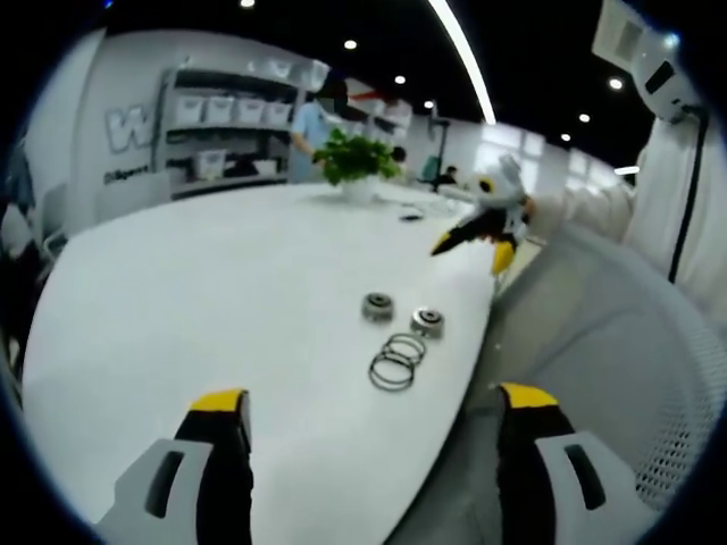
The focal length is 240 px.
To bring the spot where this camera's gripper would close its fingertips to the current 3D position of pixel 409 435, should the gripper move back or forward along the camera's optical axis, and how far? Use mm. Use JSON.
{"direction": "forward", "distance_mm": 48}

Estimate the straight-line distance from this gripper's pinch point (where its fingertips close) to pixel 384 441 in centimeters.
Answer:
7.9

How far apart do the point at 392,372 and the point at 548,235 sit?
13.57 inches

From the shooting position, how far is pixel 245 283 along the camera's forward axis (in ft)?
1.059

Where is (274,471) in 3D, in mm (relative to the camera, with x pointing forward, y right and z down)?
(117, -66, 133)

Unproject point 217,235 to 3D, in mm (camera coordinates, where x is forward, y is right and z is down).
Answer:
(473, -350, -99)

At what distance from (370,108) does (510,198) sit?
12.019ft

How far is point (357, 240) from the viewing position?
1.799 feet

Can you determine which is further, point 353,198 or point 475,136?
point 475,136

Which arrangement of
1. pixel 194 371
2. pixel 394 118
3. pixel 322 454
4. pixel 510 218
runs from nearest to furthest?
1. pixel 322 454
2. pixel 194 371
3. pixel 510 218
4. pixel 394 118

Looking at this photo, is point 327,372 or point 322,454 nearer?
point 322,454

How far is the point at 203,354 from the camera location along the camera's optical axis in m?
0.194

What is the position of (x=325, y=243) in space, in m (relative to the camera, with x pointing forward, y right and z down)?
(0.503, -0.093, -0.074)

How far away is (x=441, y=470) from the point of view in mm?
144

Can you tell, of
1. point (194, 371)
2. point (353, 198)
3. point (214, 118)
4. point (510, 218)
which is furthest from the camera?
point (214, 118)

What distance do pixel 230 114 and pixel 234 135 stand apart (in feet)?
1.920

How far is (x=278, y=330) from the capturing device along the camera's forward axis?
250 millimetres

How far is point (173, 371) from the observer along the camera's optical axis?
0.531 feet

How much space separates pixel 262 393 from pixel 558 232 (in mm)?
460

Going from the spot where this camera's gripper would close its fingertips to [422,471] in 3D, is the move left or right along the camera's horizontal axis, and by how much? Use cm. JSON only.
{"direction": "right", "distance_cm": 3.5}

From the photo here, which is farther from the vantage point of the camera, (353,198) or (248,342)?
(353,198)

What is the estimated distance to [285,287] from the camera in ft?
1.079

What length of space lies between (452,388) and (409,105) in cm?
527.7

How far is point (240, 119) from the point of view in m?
1.619

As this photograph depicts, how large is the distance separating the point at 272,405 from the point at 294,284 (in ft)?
0.661

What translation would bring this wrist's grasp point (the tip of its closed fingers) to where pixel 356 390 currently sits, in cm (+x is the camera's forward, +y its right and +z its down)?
(8.4, -1.5, 4.0)

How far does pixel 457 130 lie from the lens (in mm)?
4290
